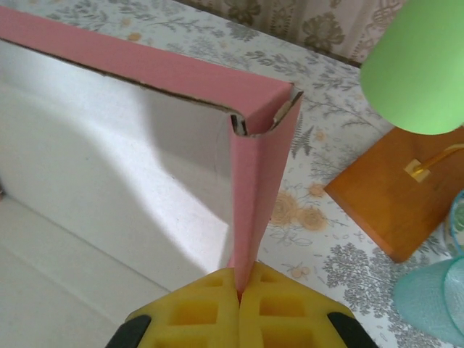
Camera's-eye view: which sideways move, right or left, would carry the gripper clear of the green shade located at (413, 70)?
left
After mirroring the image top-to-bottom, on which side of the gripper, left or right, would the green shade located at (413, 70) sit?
right
